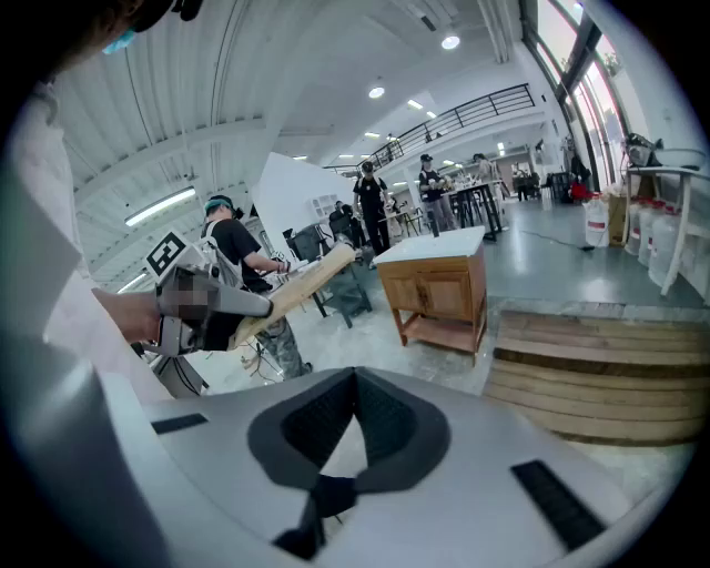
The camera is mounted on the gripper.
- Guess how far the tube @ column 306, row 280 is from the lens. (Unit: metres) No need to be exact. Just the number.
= 0.22
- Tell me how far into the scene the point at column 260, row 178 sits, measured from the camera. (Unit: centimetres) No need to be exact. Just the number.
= 264
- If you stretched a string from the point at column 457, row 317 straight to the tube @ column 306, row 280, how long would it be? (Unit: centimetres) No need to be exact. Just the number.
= 88
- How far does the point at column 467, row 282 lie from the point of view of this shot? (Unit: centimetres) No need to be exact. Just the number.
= 69
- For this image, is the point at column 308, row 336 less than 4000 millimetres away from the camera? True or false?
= true
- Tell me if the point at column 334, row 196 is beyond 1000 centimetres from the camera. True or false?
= false
